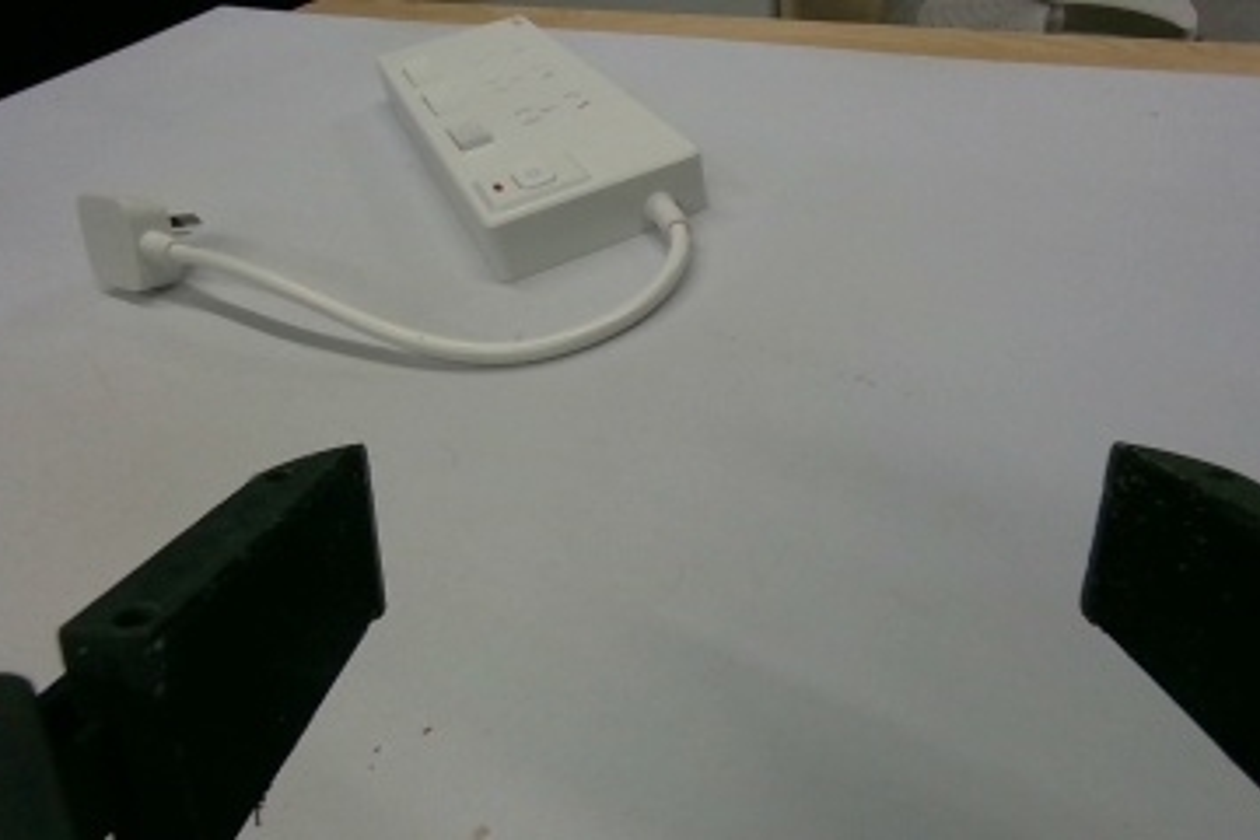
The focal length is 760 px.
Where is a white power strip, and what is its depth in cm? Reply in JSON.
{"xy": [551, 152], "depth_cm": 29.4}
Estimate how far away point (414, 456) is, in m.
0.22
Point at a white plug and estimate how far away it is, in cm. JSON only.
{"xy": [124, 218], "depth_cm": 28.5}
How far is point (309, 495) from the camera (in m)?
0.08
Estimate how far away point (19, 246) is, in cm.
35.4
